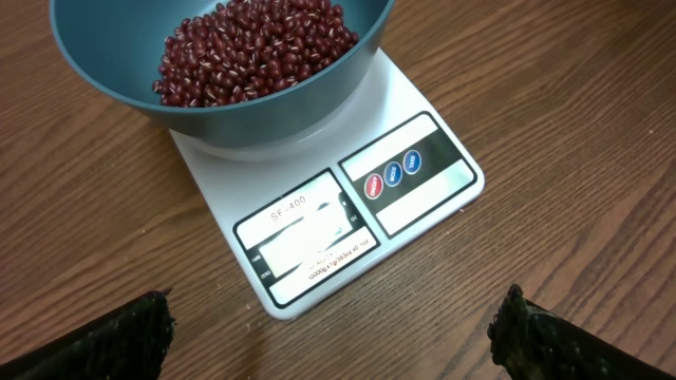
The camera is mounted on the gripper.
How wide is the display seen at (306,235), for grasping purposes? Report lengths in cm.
about 6.8 cm
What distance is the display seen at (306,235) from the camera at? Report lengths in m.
about 0.198 m
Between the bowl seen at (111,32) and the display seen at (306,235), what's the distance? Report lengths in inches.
about 6.2 in
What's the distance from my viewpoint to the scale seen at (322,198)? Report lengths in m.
about 0.204 m
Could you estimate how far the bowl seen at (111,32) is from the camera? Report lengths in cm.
about 18.7 cm
